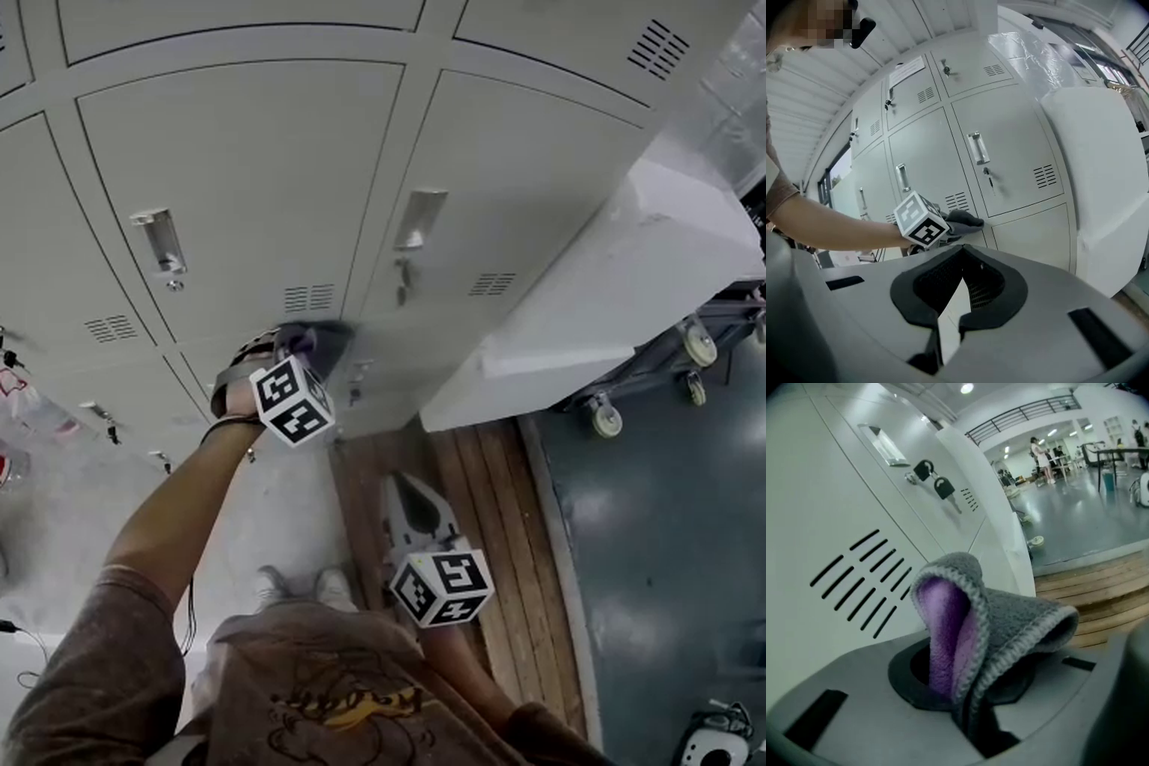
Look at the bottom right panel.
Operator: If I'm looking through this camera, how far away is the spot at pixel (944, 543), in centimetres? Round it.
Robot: Approximately 14 cm.
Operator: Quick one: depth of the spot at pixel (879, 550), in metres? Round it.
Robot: Approximately 0.08 m.
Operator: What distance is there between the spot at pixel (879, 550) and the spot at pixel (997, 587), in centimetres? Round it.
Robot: Approximately 26 cm.
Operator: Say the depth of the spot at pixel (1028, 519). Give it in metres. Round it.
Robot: Approximately 1.44 m.
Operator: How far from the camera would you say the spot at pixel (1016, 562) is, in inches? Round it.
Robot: Approximately 17 in.
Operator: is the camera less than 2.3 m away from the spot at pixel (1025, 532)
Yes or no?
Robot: Yes.
